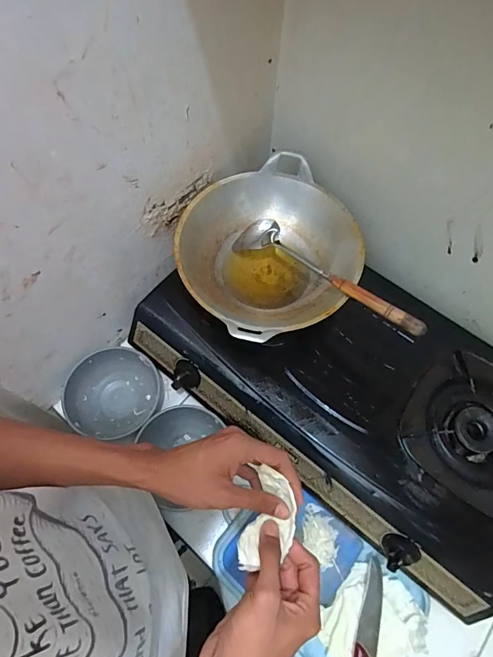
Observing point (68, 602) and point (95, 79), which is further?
point (95, 79)

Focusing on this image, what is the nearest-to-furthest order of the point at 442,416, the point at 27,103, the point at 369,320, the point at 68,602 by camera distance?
1. the point at 68,602
2. the point at 27,103
3. the point at 442,416
4. the point at 369,320

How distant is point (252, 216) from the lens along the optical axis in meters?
0.718

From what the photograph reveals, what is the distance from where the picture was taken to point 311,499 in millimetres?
657

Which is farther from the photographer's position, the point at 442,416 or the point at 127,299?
the point at 127,299

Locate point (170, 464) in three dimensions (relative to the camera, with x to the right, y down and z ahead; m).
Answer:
(-0.073, 0.131, 0.385)

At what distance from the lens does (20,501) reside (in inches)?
12.56

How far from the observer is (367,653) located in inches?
22.23

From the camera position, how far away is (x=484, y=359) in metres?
0.662

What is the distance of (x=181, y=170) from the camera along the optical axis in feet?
1.981

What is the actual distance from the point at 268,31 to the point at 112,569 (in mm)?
732

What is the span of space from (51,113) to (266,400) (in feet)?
1.517

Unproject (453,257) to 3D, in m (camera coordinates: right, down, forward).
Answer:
(0.348, -0.119, 0.672)

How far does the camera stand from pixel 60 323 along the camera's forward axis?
608 mm

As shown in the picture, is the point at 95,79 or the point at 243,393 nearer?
the point at 95,79

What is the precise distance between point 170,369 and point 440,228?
51.2 centimetres

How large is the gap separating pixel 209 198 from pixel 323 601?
26.02 inches

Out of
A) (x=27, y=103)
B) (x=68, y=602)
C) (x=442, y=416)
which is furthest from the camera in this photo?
(x=442, y=416)

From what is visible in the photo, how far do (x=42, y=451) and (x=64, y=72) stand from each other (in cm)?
36.2

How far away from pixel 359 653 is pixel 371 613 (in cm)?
5.3

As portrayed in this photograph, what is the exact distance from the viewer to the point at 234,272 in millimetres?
698

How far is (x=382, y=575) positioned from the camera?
0.624 metres

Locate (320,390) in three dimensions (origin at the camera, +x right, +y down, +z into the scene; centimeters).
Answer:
(12.0, 10.1, 64.7)
